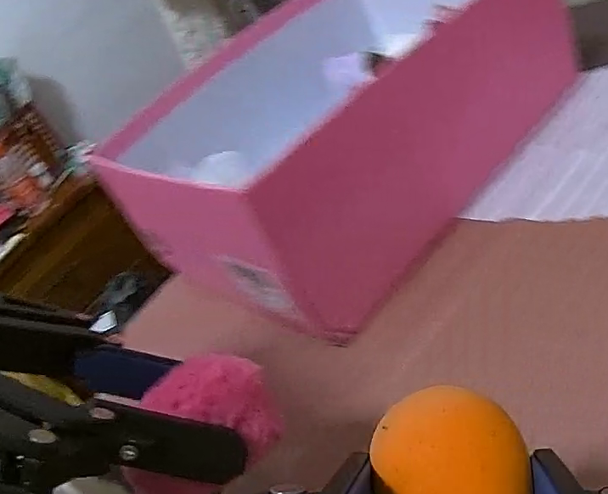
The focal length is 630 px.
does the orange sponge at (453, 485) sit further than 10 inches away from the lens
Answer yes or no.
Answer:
no
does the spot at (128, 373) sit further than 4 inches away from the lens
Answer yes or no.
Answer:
yes
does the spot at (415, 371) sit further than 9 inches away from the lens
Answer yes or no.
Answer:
yes
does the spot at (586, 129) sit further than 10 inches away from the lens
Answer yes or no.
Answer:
yes
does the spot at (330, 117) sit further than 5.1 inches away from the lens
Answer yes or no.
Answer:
yes
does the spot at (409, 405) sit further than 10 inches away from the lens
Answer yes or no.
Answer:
no
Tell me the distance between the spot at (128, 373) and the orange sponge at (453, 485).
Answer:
Just about 6.2 inches.
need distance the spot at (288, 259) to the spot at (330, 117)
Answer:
Around 2.7 inches.
